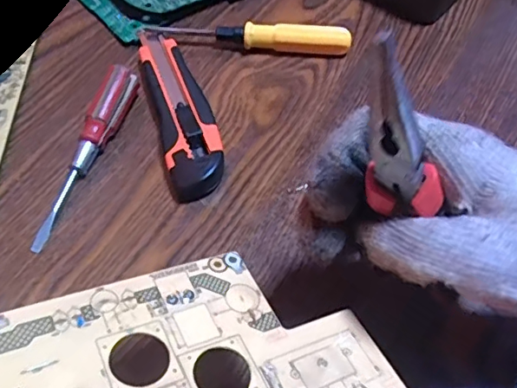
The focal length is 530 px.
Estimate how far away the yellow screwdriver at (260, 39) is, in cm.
41.9
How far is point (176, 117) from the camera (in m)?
0.37
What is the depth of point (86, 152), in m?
0.34
